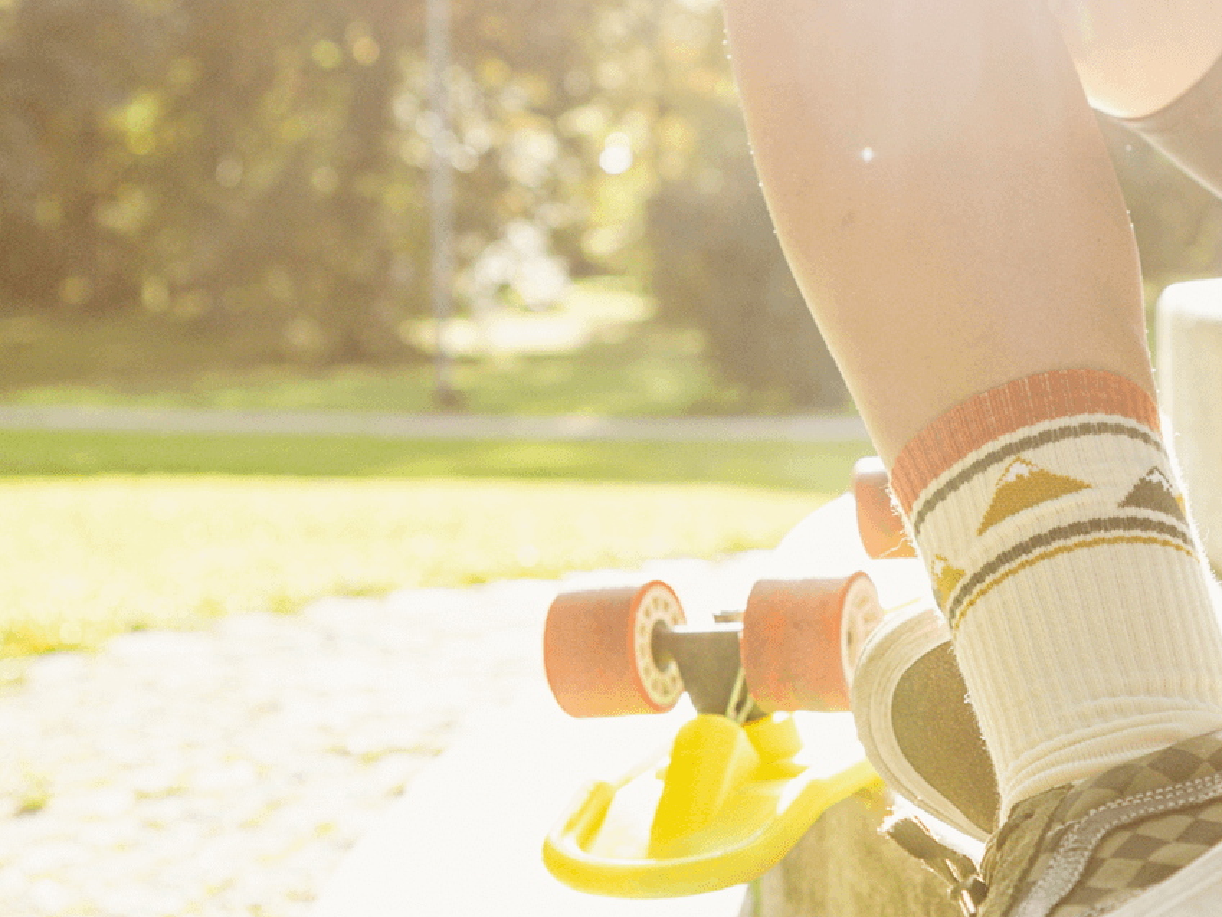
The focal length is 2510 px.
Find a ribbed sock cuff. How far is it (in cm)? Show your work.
Position in the image: (1009, 419)
Edge pixels: (895, 464), (1137, 385)
Apparent size = sqrt((1137 - 895)^2 + (464 - 385)^2) = 255 px
Physical size: about 8.9 cm
Distance = focal length * physical size / apparent size = 2510 * 8.9 / 255 = 87.6 cm
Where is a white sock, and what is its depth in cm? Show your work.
Position in the image: (1065, 577)
Edge pixels: (1003, 385), (1129, 757)
Apparent size = sqrt((1129 - 1003)^2 + (757 - 385)^2) = 393 px
Physical size: about 13.6 cm
Distance = focal length * physical size / apparent size = 2510 * 13.6 / 393 = 86.9 cm
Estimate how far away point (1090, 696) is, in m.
0.856
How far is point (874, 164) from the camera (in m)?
0.883
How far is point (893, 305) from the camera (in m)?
0.881
